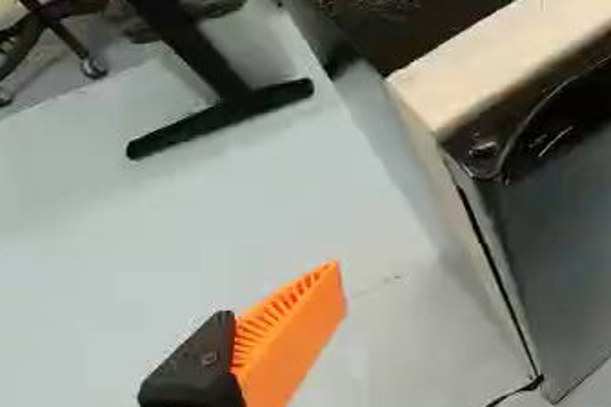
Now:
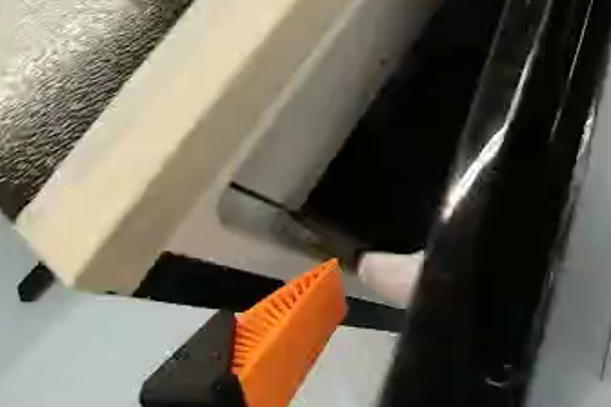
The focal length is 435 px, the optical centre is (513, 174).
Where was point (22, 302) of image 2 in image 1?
[128, 159]
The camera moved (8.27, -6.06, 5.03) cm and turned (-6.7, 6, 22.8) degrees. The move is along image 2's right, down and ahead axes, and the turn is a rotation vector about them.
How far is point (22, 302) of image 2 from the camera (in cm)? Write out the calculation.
Same point in image 1: (128, 159)
Lens distortion: too large to triangulate
Estimated depth ≈ 116.0 cm
